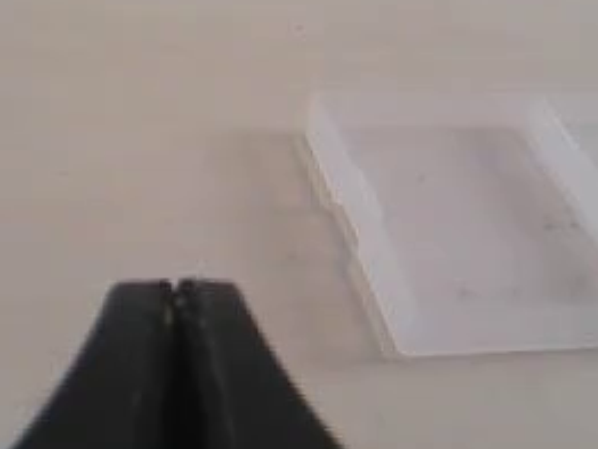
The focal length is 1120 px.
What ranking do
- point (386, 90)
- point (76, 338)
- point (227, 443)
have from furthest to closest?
point (386, 90) → point (76, 338) → point (227, 443)

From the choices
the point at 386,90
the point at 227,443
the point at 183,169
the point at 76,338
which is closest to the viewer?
the point at 227,443

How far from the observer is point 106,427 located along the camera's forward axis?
0.087 meters

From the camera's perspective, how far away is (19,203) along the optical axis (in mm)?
364

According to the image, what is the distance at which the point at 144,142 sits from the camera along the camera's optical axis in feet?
1.306

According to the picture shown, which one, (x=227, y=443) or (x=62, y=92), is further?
(x=62, y=92)

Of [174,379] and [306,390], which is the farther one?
[306,390]

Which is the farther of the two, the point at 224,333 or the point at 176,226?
the point at 176,226

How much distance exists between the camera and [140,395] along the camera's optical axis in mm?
92

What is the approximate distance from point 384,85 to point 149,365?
0.363 meters

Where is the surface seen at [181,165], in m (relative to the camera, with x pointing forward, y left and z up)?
(0.393, 0.041, 0.020)

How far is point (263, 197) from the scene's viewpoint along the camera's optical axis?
1.279 ft

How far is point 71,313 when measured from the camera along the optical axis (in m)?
0.336

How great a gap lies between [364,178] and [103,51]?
115 mm

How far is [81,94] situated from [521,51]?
19.4cm

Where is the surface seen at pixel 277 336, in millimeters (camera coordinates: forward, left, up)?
(346, 7, -33)

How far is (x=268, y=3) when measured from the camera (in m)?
0.481

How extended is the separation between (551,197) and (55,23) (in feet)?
0.659

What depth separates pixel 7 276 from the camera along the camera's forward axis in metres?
0.341

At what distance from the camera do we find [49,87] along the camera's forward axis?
41.0 cm

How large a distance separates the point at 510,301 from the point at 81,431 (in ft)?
0.988

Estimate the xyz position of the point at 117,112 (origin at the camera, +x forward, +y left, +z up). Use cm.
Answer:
(40.7, 6.6, 4.0)

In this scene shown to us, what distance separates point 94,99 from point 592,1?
25.1 centimetres
